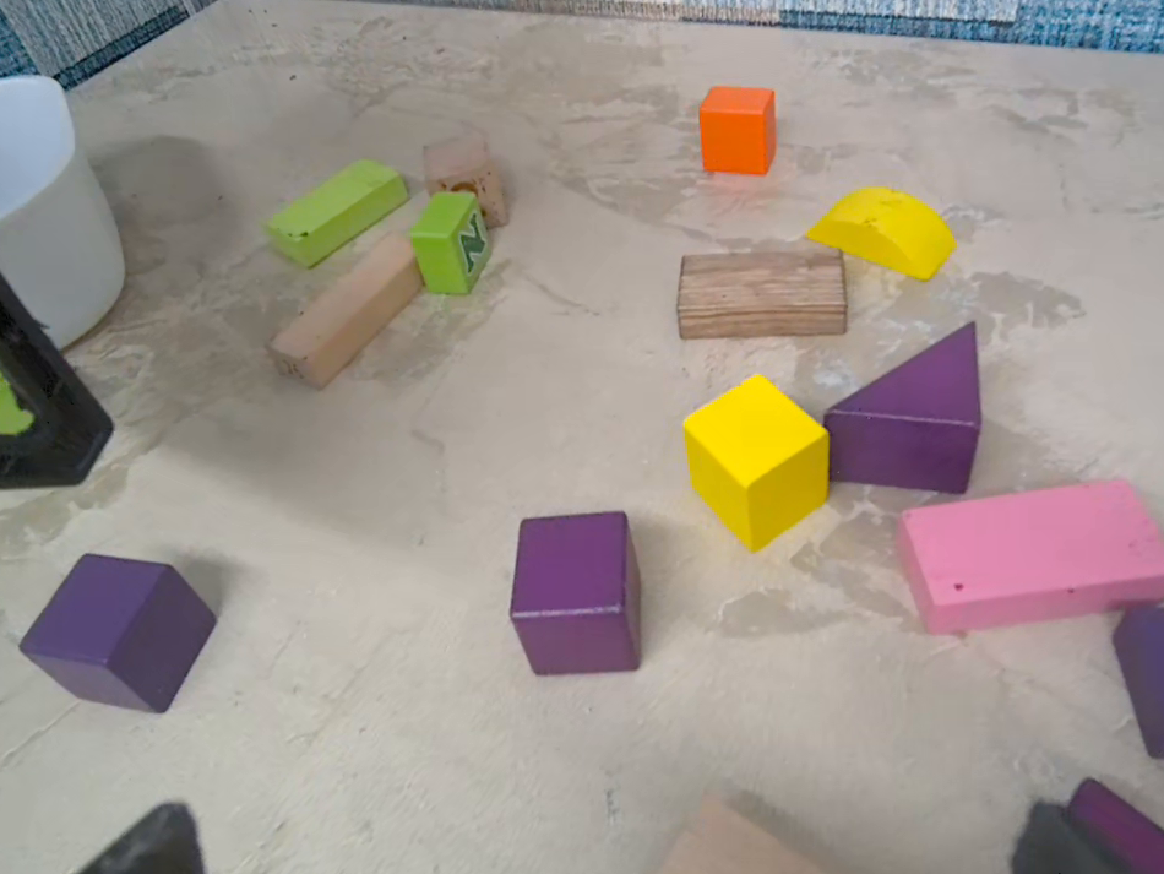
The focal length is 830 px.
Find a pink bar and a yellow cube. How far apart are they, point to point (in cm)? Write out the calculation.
Pink bar: pixel (1053, 552), depth ≈ 21.3 cm
Yellow cube: pixel (759, 445), depth ≈ 23.1 cm
Difference across the image ≈ 7.7 cm
Depth difference = 23.1 − 21.3 = 1.8 cm
Total distance = √(difference across the image² + depth difference²) = √(7.7² + 1.8²) = 7.9 cm
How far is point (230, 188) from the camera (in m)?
0.44
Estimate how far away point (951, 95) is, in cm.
39.4
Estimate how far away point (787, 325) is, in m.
0.30
